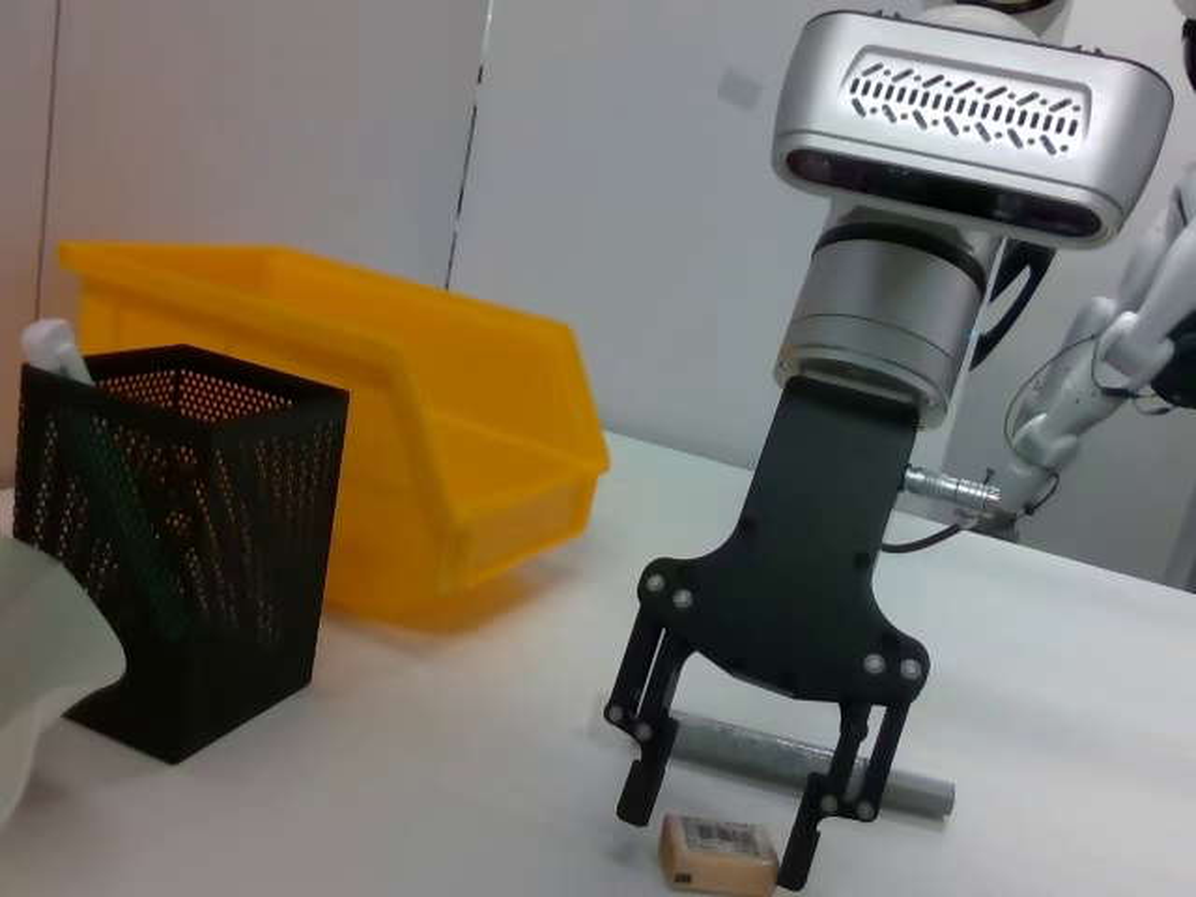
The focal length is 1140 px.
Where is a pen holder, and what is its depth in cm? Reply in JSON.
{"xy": [178, 542], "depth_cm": 33.4}
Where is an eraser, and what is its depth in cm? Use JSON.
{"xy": [718, 849], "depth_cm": 34.0}
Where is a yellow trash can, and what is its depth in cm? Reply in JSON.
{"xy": [372, 428], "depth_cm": 44.2}
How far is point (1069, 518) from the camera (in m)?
2.425
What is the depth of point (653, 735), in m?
0.330
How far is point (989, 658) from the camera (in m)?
0.568
